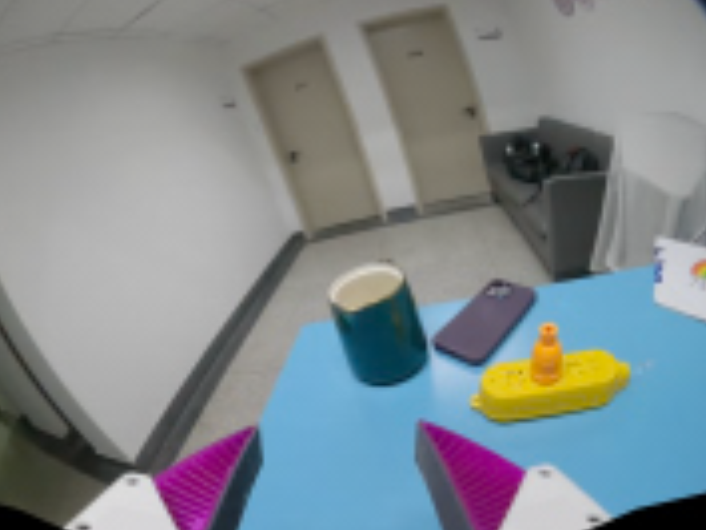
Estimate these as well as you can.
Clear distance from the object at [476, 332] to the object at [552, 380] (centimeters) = 5.6
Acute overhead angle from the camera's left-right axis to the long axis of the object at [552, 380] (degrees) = 12
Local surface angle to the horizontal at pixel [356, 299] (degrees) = 3
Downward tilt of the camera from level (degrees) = 24
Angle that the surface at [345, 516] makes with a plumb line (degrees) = 90
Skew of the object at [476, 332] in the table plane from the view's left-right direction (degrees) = 40
